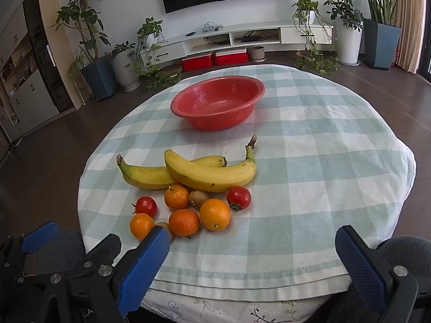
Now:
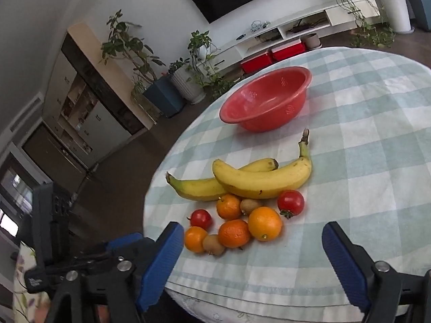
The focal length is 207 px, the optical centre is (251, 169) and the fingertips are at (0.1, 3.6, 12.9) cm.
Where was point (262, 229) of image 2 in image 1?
[215, 220]
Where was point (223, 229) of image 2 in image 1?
[176, 218]
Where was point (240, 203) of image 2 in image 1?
[189, 193]
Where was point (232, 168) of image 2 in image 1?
[185, 160]
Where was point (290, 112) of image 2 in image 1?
[239, 117]
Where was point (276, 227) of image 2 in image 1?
[227, 219]
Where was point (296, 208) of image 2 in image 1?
[244, 202]
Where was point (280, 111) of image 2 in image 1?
[232, 115]
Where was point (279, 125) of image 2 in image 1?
[227, 127]
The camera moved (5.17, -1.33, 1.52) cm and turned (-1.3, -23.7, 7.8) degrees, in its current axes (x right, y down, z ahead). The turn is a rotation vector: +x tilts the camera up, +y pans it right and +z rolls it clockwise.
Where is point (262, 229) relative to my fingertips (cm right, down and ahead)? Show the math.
Match in image 1: (215, 220)
Lens distortion: small
With the camera's turn undone = (215, 220) rotated by (1.3, 23.7, -7.8) degrees = (309, 215)
Shift in x = 309 - 262 = 47 px
Pixels from centre = 309 - 251 = 58 px
Depth = (focal length × move right - pixels from centre × move ahead) / shift = (207 × 5.17 - 58 × 1.52) / 47 = (1070.19 - 88.16) / 47 = 982.03 / 47 = 20.9 cm
Right of the camera ≈ 1.1 cm
Down from the camera ≈ 6.3 cm
From the fingertips = (right, down, depth) - fingertips = (1.1, 6.3, 20.9) - (0.1, 3.6, 12.9) = (1.0, 2.7, 8.0) cm
Is that point where the fingertips would close? no
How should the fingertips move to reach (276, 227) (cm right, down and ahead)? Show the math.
Match in image 1: (227, 219)
Lens distortion: small
With the camera's turn undone = (227, 219) rotated by (1.3, 23.7, -7.8) degrees = (321, 213)
Shift in x = 321 - 276 = 45 px
Pixels from centre = 321 - 251 = 70 px
Depth = (focal length × move right - pixels from centre × move ahead) / shift = (207 × 5.17 - 70 × 1.52) / 45 = (1070.19 - 106.4) / 45 = 963.79 / 45 = 21.4 cm
Right of the camera ≈ 2.7 cm
Down from the camera ≈ 6.3 cm
From the fingertips = (right, down, depth) - fingertips = (2.7, 6.3, 21.4) - (0.1, 3.6, 12.9) = (2.6, 2.7, 8.5) cm
Is that point where the fingertips would close? no
